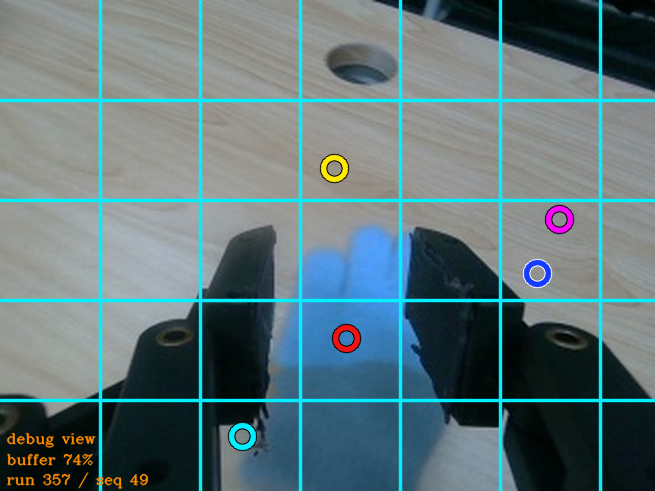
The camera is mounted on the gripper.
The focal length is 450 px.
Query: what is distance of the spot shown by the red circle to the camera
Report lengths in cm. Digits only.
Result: 17.8
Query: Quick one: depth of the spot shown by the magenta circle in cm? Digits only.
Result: 24.1
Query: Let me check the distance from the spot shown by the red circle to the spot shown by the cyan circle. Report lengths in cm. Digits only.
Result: 5.4
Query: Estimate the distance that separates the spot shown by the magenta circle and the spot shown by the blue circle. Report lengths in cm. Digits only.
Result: 4.1
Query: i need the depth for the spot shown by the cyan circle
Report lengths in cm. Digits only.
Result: 16.1
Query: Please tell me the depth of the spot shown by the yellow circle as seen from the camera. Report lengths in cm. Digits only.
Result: 24.5
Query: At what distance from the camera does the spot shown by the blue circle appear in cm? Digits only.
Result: 21.9
